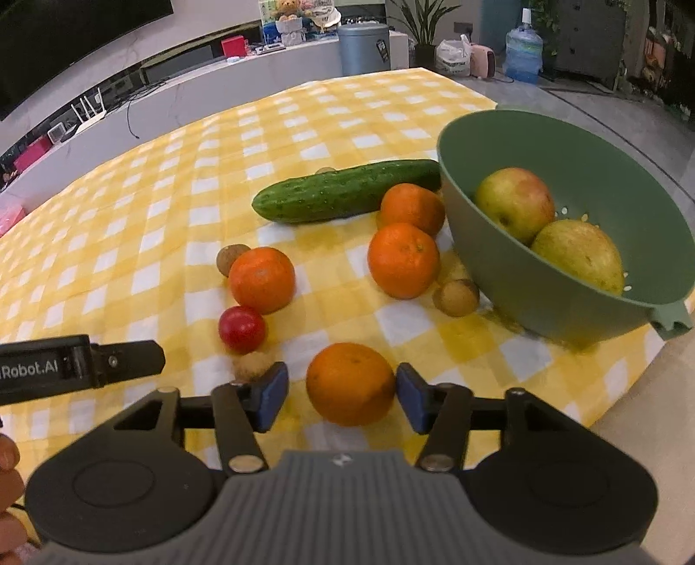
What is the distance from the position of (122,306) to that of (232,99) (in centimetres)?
153.2

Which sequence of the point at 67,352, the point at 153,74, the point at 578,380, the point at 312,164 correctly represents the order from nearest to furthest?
the point at 67,352, the point at 578,380, the point at 312,164, the point at 153,74

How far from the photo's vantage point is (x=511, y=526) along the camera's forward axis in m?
0.04

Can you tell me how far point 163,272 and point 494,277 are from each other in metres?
0.25

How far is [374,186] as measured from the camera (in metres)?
0.24

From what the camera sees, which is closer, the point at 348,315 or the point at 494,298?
the point at 494,298

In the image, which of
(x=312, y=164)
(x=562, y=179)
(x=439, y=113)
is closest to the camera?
(x=562, y=179)

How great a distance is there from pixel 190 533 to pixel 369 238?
224 millimetres

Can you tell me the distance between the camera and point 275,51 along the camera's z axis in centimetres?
126.8

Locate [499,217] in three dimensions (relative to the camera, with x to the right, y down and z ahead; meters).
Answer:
(0.103, -0.050, 0.193)

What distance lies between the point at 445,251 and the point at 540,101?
6.381 feet

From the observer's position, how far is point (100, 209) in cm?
33.7

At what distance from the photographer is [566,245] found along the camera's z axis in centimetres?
15.3

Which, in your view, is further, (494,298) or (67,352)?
(494,298)

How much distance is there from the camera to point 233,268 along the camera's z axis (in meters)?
0.20

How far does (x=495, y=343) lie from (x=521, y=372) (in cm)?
2.4

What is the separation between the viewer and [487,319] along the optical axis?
7.53 inches

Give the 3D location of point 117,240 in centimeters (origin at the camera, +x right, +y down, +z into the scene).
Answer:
(-24.2, -5.6, 28.7)

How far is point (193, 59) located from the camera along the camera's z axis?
129.8 centimetres

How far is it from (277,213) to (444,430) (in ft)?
0.67

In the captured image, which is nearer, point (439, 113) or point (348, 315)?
point (348, 315)

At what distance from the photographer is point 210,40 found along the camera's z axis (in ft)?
4.10

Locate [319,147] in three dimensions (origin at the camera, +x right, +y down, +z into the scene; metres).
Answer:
(-0.027, -0.162, 0.339)
